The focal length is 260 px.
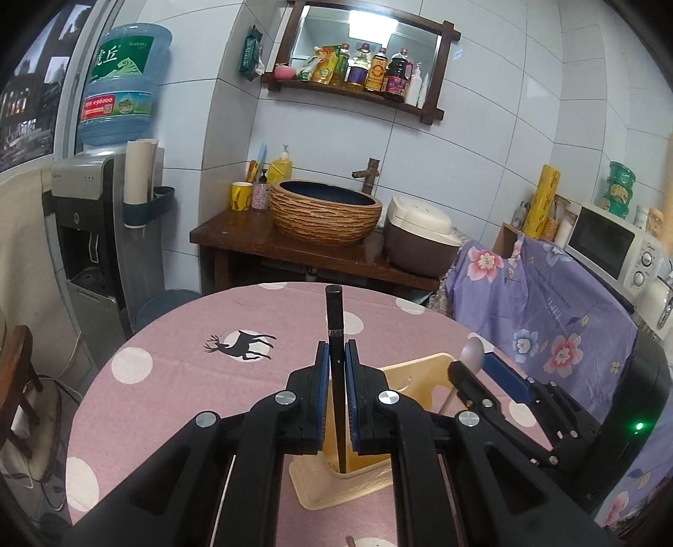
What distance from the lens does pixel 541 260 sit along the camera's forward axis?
816 millimetres

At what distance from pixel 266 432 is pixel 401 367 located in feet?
0.50

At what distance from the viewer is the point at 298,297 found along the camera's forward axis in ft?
1.70

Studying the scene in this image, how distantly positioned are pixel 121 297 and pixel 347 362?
0.83m

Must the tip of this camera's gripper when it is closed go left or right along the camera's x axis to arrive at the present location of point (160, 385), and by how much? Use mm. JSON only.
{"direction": "left", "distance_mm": 235}

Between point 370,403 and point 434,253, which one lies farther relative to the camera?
point 434,253

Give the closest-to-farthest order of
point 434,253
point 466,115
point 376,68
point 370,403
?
point 370,403 → point 434,253 → point 376,68 → point 466,115

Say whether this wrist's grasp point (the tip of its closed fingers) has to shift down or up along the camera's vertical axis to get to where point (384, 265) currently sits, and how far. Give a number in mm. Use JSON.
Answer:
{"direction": "up", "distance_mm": 86}

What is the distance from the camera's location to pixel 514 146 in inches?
36.30

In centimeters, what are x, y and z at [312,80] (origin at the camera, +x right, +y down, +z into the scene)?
(-9.6, -78.6, 77.7)

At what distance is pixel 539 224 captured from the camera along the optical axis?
2.908 ft

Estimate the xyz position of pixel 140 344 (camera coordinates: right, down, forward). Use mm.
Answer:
(-303, 95, 305)

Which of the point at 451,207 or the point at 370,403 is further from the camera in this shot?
the point at 451,207

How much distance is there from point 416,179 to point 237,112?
80.1cm

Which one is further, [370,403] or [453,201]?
[453,201]

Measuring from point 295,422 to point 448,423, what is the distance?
48mm

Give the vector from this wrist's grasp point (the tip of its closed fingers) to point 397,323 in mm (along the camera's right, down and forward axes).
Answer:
(122, 49, 382)

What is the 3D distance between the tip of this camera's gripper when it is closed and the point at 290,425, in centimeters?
6.4

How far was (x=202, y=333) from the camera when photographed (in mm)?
367

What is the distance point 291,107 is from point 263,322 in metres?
0.94

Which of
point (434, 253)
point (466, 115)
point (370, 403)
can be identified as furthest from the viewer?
point (466, 115)

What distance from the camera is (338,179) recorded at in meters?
1.06

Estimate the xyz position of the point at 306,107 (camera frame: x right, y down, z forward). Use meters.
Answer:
(-0.131, -0.737, 0.906)

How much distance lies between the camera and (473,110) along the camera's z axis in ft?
2.84

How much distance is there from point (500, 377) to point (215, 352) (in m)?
0.36

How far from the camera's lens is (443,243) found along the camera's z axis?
67.0 cm

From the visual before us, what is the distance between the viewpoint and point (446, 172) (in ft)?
3.37
